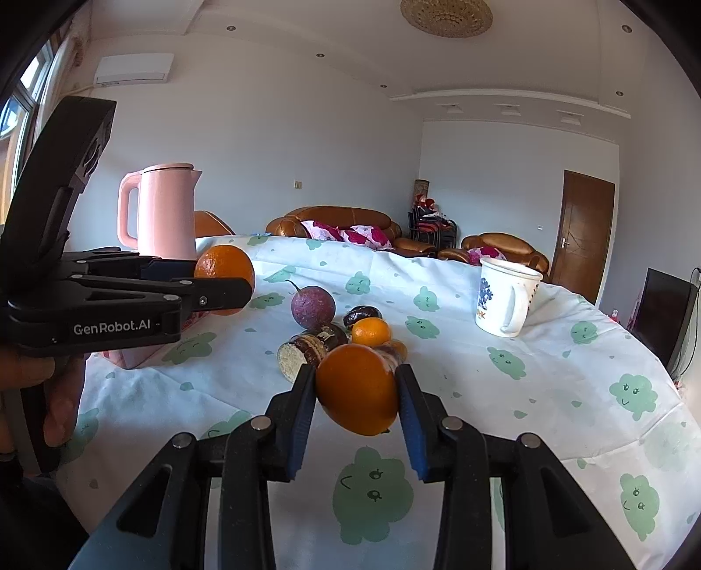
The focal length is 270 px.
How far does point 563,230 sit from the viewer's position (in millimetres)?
2984

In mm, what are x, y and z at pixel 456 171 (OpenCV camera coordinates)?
(1741, -2221, 3953)

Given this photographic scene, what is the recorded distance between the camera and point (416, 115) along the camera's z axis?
393.2 cm

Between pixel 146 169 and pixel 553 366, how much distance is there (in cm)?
75.1

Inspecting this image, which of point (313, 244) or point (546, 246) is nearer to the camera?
point (313, 244)

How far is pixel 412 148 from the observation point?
13.553 ft

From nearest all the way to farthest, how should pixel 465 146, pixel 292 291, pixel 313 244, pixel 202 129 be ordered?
pixel 292 291 < pixel 313 244 < pixel 202 129 < pixel 465 146

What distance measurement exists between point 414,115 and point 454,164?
3.908 ft

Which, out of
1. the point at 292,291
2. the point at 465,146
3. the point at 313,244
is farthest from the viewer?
the point at 465,146

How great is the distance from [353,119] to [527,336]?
12.471 feet

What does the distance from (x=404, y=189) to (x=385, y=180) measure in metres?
0.509

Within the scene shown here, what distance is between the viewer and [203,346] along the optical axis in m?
0.242

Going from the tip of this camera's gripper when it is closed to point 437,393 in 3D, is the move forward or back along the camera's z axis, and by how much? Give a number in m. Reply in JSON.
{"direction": "forward", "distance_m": 0.086}

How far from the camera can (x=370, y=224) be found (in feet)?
11.395

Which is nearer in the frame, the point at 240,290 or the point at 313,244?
the point at 240,290

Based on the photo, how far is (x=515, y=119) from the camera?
2925mm

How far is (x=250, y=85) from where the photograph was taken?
2.023 metres

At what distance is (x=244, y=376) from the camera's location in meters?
0.210

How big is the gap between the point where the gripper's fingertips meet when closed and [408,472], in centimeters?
7.5

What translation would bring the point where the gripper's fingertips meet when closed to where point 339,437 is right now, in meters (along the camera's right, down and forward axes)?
(-0.010, 0.054, 0.034)

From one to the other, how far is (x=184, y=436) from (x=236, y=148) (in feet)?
9.686

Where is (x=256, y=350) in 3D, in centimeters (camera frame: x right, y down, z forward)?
(-9.6, 4.8, 25.2)

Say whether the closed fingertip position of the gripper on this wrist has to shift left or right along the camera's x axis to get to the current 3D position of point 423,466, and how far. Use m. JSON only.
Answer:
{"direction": "right", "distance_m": 0.018}

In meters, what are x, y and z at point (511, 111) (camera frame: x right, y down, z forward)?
(2.336, -2.812, 2.707)

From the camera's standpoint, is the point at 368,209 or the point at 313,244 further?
the point at 368,209

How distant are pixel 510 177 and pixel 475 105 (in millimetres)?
1268

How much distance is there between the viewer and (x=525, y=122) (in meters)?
2.840
